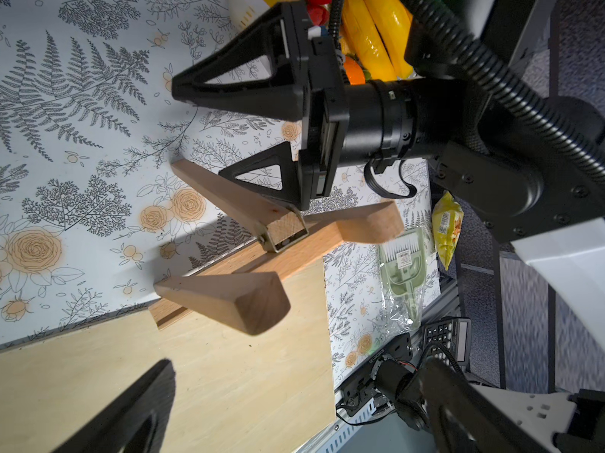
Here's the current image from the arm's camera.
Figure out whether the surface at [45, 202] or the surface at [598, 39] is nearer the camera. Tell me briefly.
Looks like the surface at [45, 202].
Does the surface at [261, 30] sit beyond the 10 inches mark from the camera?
no
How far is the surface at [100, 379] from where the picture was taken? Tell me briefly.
Somewhere near 10.8 inches.
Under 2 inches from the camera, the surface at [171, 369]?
no
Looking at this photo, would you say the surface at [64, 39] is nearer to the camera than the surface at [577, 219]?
no
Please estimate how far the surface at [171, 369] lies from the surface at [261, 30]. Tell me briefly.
About 6.5 inches, straight-line.
